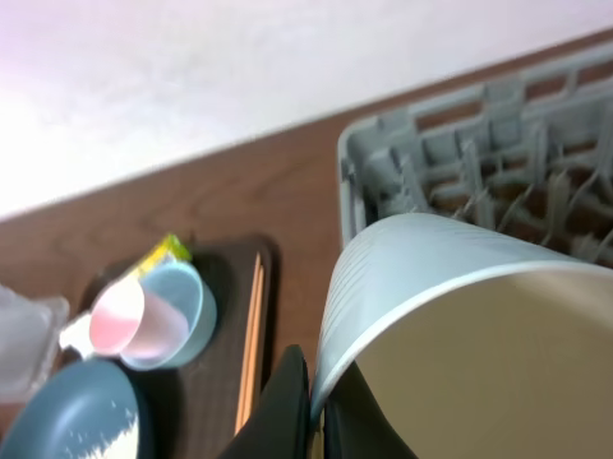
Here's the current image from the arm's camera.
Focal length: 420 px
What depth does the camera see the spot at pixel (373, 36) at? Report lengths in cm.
46.6

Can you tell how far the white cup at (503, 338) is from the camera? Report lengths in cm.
12.9

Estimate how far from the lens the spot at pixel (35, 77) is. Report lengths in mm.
531

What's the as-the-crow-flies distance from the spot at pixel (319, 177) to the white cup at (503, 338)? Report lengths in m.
0.401

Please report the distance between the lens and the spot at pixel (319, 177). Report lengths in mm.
515

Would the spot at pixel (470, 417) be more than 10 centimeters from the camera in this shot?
Yep

